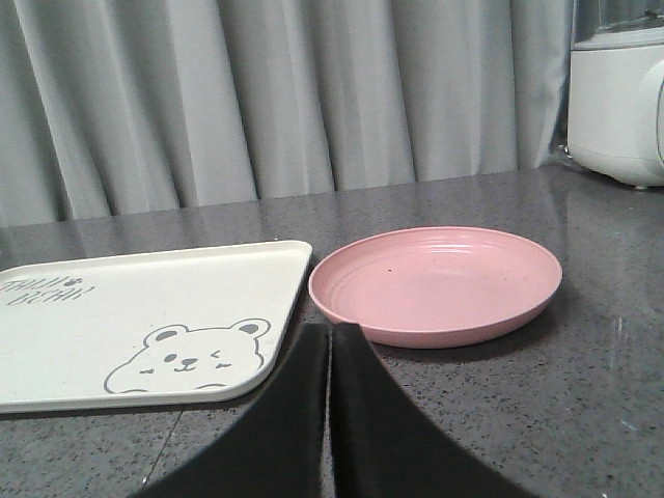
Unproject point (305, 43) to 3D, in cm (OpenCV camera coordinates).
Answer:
(-3.6, -27.5, 74.4)

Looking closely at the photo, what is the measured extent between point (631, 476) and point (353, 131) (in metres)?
0.640

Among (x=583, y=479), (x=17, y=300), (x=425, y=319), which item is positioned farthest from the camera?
(x=17, y=300)

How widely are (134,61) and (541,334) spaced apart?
2.252 feet

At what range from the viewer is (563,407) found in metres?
0.291

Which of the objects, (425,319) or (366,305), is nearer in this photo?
(425,319)

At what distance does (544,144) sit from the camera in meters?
0.780

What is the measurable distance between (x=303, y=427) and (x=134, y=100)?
2.628ft

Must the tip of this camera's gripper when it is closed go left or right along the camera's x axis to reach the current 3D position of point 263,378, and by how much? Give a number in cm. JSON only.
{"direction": "left", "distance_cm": 4.4}

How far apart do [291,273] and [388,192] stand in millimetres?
313

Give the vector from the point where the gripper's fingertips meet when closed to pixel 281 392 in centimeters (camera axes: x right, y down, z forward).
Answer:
(-0.8, -0.4, -3.5)

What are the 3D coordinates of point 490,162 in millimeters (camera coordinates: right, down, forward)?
(246, -110, 795)

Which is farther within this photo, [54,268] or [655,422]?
[54,268]

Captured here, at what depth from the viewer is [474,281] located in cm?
43.8

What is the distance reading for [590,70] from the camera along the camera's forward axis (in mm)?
627

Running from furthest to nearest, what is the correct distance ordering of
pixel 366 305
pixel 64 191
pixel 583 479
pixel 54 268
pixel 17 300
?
pixel 64 191
pixel 54 268
pixel 17 300
pixel 366 305
pixel 583 479

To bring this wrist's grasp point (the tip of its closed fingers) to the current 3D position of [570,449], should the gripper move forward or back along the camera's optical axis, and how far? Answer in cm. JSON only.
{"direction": "forward", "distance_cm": 14.1}

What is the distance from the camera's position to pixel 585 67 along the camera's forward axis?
641mm

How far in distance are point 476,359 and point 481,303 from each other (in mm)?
69

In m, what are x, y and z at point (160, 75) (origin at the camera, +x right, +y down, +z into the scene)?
(-0.261, -0.242, 0.791)

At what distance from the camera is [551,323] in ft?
1.217

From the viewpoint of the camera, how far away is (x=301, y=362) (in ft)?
0.314

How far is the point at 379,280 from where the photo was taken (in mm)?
465

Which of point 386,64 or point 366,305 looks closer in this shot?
point 366,305

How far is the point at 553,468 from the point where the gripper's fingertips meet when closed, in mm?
190

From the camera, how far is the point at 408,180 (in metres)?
0.813

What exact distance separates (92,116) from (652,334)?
805 millimetres
